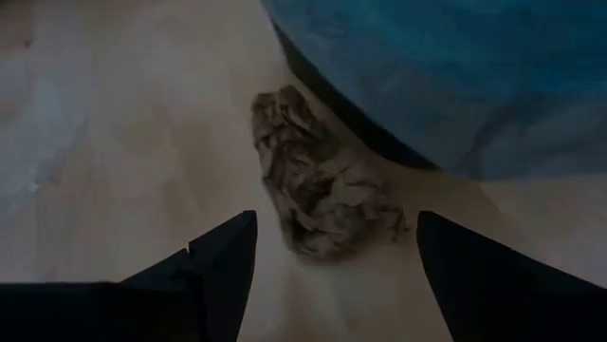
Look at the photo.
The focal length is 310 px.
The lateral offset of the crumpled brown paper scrap at (318, 194) from the gripper fingertips is 0.6 centimetres left.
